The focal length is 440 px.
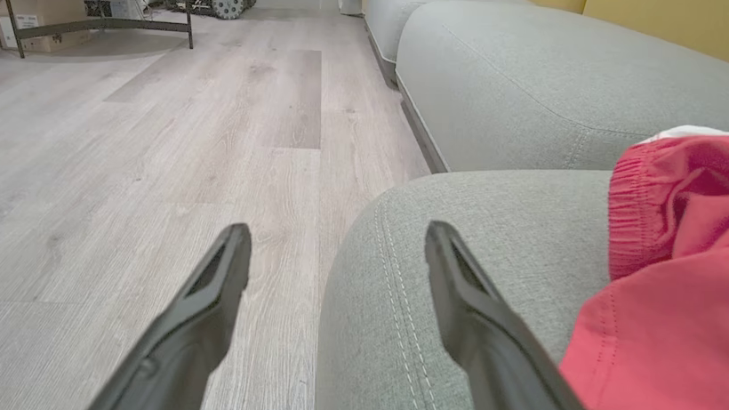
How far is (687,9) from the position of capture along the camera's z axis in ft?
3.567

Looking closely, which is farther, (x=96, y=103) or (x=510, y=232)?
(x=96, y=103)

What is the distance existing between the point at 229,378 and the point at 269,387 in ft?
0.181

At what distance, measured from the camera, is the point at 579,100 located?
626mm

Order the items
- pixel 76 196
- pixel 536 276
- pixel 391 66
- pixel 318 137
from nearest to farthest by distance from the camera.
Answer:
pixel 536 276 < pixel 76 196 < pixel 318 137 < pixel 391 66

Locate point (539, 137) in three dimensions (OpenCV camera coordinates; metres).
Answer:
(0.235, -0.092, 0.614)

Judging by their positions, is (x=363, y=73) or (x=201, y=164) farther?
(x=363, y=73)

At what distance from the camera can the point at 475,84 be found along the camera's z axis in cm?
83.1

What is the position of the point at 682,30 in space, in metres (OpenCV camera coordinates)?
(0.781, -0.429, 1.102)

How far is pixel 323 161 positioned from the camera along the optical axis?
1153 millimetres

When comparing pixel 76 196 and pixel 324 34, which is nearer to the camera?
pixel 76 196

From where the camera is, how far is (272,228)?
2.913 feet

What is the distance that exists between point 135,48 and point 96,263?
161.5 cm

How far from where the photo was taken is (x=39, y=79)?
5.013ft

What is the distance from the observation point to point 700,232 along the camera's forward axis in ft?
0.651

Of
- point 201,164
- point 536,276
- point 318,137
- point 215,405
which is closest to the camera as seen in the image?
point 536,276

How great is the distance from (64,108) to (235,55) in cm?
85.5

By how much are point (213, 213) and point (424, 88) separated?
619 millimetres

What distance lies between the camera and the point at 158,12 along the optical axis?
2.807m

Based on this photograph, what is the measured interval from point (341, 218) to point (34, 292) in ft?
1.810

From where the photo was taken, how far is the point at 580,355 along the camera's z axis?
0.204 m

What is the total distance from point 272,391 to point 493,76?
61.4cm

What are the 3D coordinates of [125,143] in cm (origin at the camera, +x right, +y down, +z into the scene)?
(-64.3, -16.2, 114.6)
